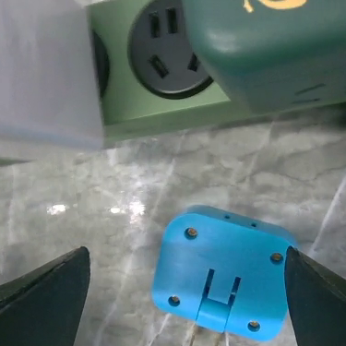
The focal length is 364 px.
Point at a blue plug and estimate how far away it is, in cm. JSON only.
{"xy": [223, 284], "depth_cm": 16.8}
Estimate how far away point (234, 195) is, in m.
0.173
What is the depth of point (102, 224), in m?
0.190
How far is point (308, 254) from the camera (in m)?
0.174
